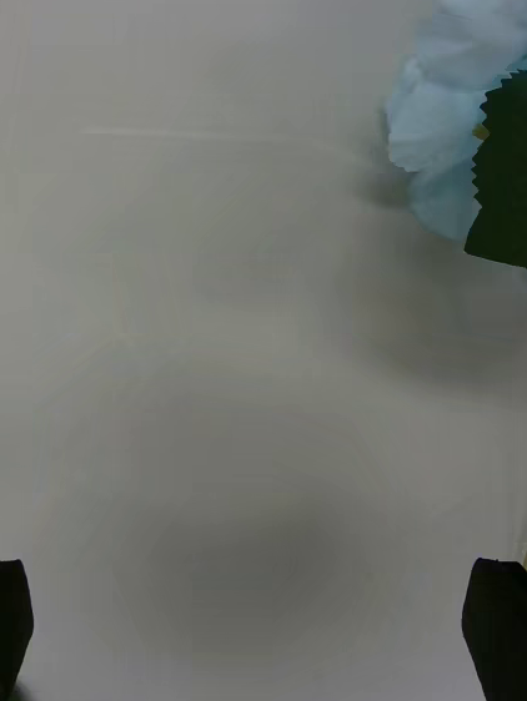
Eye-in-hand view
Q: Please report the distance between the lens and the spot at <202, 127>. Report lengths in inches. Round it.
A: About 7 in.
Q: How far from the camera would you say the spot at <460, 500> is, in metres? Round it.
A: About 0.24 m.
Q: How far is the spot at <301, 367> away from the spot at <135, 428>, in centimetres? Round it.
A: About 7 cm.
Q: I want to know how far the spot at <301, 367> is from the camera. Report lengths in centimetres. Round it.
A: About 20 cm.
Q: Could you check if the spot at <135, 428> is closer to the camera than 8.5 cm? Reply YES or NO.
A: NO.
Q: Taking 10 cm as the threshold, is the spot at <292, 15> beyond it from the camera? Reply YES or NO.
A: YES.
